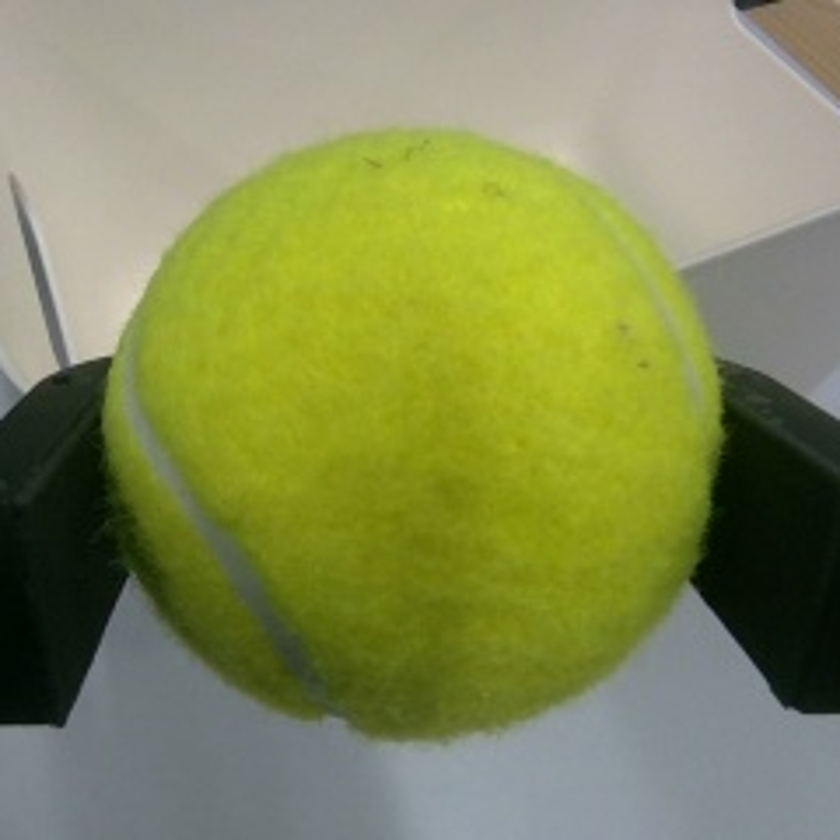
Q: At what distance from the camera does the tennis ball @ (x=411, y=418) appear? [inches] Format: JSON
A: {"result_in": 2.7}
Q: narrower than 3 in, the tennis ball @ (x=411, y=418)? Format: JSON
A: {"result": true}
